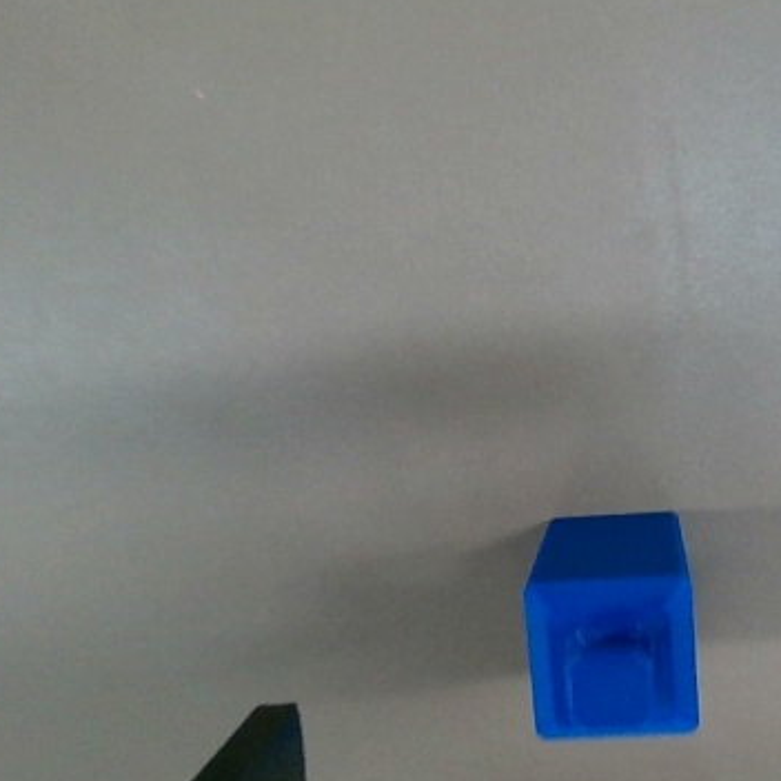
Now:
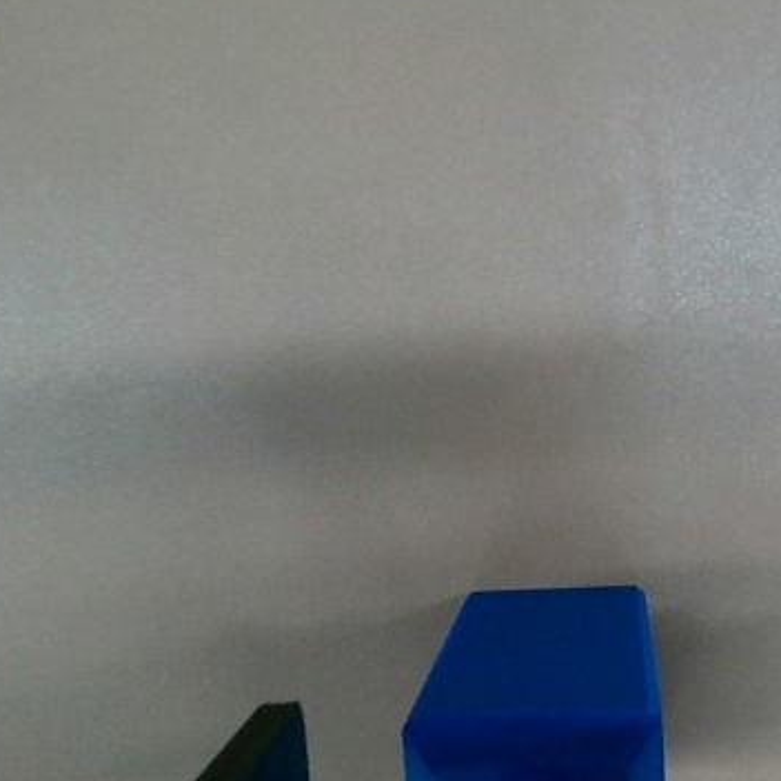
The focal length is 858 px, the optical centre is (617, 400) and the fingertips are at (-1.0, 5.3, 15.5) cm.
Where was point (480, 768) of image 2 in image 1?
[576, 610]
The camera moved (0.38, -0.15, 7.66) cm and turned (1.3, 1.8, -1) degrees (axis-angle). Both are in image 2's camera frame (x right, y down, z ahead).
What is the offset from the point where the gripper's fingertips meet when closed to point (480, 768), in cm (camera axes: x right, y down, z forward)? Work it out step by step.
Match in image 1: (576, 610)
Lens distortion: small
Without the rotation = (576, 610) rotated by (-1.3, -1.8, 1) degrees = (545, 630)
Shift in y = 630 − 768 = -138 px
Pixels from centre = 630 − 400 = 230 px
Depth = (focal length × move down − pixels from centre × move ahead) / shift = (858 × (-0.15) − 230 × 7.66) / (-138) = (-128.7 − 1761.8) / (-138) = -1890.5 / (-138) = 13.7 cm
Right of the camera = (x − centre x) × depth / focal length = (480 − 617) × 13.7 / 858 = -2.2 cm
Down from the camera = (y − centre y) × depth / focal length = (768 − 400) × 13.7 / 858 = 5.9 cm
From the fingertips = (right, down, depth) − fingertips = (-2.2, 5.9, 13.7) − (-1.0, 5.3, 15.5) = (-1.2, 0.6, -1.8) cm
Would closing now pinch that exact spot? yes
